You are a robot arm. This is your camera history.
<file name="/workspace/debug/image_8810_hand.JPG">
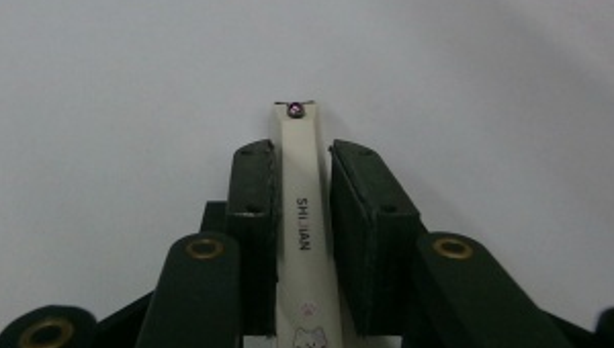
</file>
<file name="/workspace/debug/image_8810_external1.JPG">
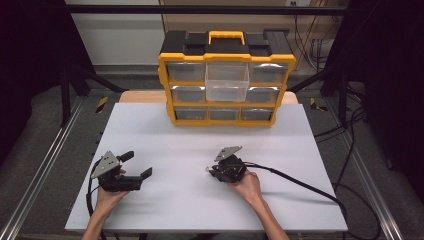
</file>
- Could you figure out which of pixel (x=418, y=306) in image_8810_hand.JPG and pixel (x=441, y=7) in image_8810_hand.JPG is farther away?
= pixel (x=441, y=7) in image_8810_hand.JPG
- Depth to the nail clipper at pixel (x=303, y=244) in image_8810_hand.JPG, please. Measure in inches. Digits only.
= 3.2
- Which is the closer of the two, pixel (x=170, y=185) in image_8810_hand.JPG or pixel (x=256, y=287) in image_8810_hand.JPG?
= pixel (x=256, y=287) in image_8810_hand.JPG
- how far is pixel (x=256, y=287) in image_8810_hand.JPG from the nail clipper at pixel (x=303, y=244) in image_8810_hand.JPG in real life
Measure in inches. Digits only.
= 0.5
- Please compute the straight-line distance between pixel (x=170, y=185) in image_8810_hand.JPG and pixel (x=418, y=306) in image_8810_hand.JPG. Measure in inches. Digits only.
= 2.7
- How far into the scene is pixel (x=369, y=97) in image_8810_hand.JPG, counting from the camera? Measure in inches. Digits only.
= 4.9
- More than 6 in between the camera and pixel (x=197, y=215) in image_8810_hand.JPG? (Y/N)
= N.
